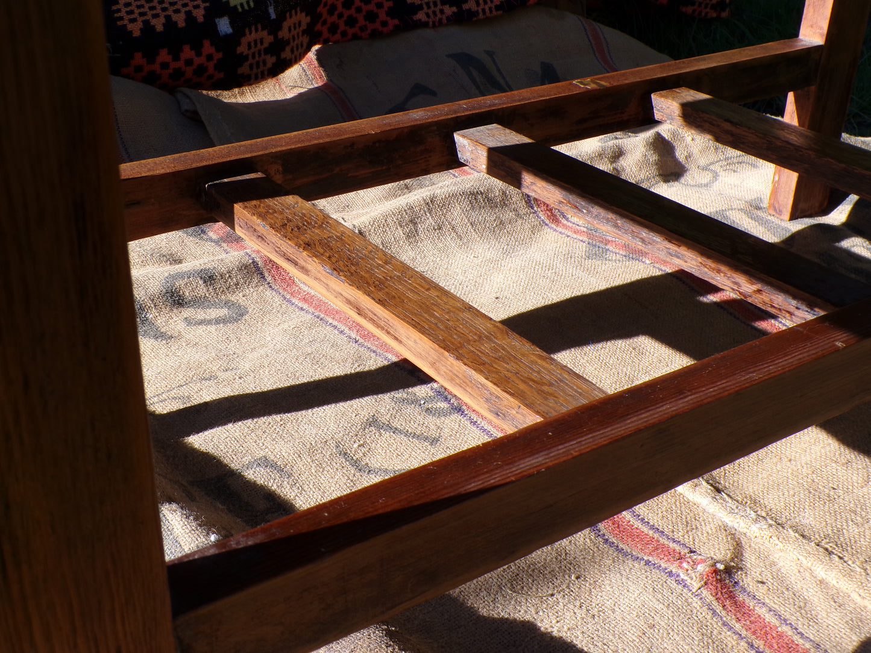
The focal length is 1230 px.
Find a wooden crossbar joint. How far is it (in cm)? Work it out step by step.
Location: (434, 132)
Opposite edges: (125, 200), (820, 49)
Size in the image = sqrt((820 - 125)**2 + (200 - 49)**2) = 711 px
Actual size ~ 48.0 cm
Depth = focal length * actual size / size in the image = 1230 * 48.0 / 711 = 83.0 cm
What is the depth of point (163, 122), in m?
1.099
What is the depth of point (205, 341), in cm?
89.0
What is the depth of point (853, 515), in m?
0.748
